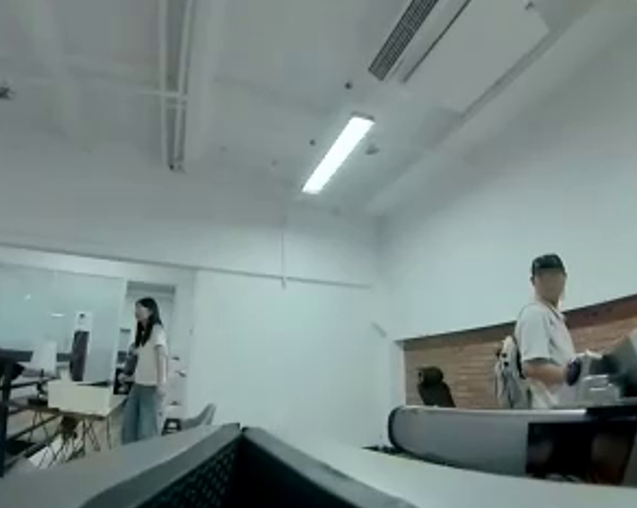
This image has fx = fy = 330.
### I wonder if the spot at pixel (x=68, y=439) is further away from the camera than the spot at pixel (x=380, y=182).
no

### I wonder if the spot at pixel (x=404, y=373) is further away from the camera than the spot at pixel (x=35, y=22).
yes

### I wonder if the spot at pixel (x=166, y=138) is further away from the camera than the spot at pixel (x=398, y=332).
no

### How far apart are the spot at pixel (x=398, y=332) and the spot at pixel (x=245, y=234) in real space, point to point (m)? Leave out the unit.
2.24

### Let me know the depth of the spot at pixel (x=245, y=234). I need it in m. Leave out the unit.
3.89

